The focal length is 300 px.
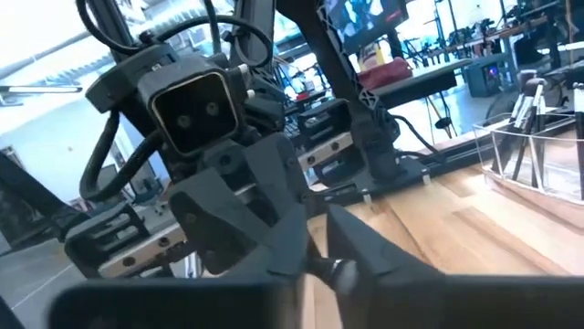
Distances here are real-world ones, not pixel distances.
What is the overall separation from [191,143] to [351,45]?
1.01 m

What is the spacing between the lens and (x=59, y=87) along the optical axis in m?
4.45

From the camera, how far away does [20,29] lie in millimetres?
3459

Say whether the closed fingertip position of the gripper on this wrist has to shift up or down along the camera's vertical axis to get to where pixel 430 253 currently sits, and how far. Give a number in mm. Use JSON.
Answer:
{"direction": "down", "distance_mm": 83}

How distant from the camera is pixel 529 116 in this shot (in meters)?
0.41

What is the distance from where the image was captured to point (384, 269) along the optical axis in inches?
2.43

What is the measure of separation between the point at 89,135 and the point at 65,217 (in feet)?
16.40

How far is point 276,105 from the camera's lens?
0.29m

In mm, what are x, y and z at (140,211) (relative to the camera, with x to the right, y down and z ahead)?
(-86, 26, 171)

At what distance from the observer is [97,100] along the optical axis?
21.8 centimetres

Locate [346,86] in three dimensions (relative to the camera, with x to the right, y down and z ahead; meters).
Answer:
(0.090, -0.126, 0.468)

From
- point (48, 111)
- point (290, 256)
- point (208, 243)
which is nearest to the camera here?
point (290, 256)

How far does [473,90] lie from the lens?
4.13 meters

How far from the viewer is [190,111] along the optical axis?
0.17 m

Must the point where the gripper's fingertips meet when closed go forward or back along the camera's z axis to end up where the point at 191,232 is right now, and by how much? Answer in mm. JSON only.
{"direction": "forward", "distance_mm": 43}

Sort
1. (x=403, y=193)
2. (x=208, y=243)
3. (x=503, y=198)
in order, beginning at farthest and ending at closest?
(x=403, y=193), (x=503, y=198), (x=208, y=243)

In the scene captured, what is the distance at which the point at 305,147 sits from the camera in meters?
0.20

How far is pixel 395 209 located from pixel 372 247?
0.43 meters

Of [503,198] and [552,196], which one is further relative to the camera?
[503,198]

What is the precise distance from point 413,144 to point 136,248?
56.2cm

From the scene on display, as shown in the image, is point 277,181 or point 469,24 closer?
point 277,181

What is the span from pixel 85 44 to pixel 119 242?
16.720 feet

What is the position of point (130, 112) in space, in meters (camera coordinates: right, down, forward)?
(-0.116, -0.039, 0.216)

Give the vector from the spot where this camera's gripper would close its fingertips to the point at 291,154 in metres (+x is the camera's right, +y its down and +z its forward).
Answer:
(-0.009, -0.025, 0.065)

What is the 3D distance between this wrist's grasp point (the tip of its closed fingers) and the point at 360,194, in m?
0.43

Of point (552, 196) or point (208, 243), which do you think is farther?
point (552, 196)

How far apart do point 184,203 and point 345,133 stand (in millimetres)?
114
